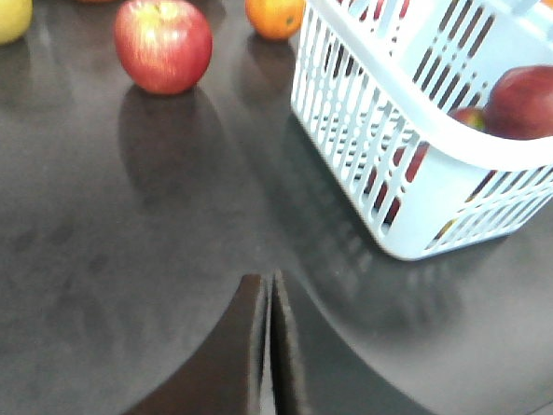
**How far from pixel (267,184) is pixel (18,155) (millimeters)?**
211 millimeters

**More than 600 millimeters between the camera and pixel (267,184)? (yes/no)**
No

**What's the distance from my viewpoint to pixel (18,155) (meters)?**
0.387 meters

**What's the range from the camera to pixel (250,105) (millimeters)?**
490 millimeters

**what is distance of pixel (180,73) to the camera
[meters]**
0.441 meters

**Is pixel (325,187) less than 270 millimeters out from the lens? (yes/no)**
No

